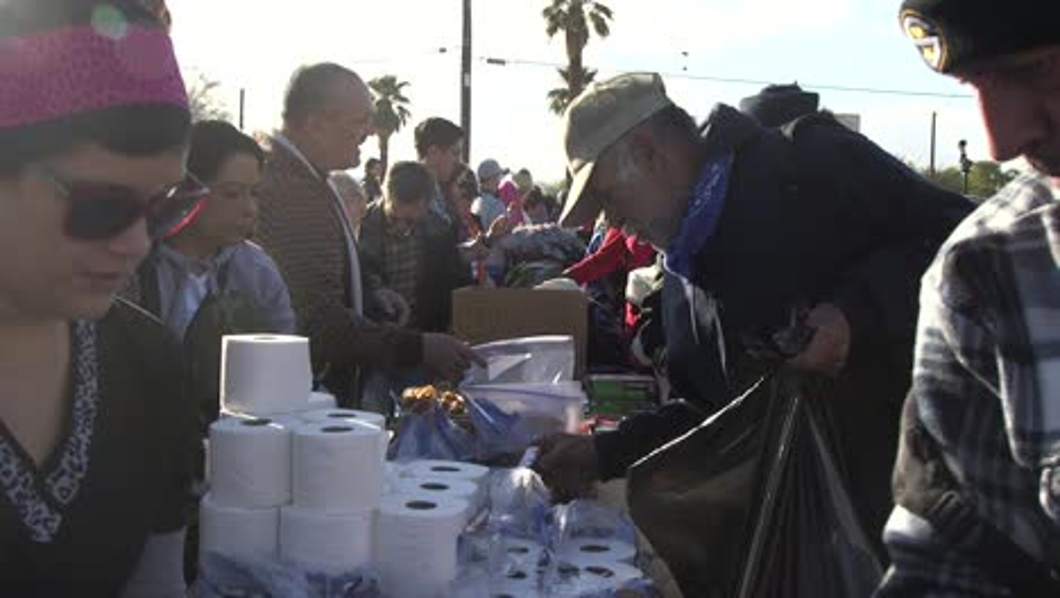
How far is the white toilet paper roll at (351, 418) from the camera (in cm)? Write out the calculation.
Opposite edges: (300, 414), (387, 457)
Physical size ≈ 20.2 cm
Size in pixels = √((387 − 300)² + (457 − 414)²) = 97 px
Focal length ≈ 1050 px
Distance from the camera = focal length × physical size / size in pixels = 1050 × 20.2 / 97 = 218.7 cm
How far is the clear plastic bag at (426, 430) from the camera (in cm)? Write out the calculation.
Opposite edges: (388, 449), (476, 449)
Physical size ≈ 24.2 cm
Size in pixels = 476 − 388 = 88 px
Distance from the camera = focal length × physical size / size in pixels = 1050 × 24.2 / 88 = 288.8 cm
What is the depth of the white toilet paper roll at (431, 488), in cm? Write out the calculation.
Opposite edges: (399, 479), (481, 505)
Physical size ≈ 18.3 cm
Size in pixels = √((481 − 399)² + (505 − 479)²) = 86 px
Distance from the camera = focal length × physical size / size in pixels = 1050 × 18.3 / 86 = 223.4 cm
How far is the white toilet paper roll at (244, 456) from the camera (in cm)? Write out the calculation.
Opposite edges: (249, 417), (249, 508)
Physical size ≈ 17.3 cm
Size in pixels = 508 − 417 = 91 px
Distance from the camera = focal length × physical size / size in pixels = 1050 × 17.3 / 91 = 199.6 cm
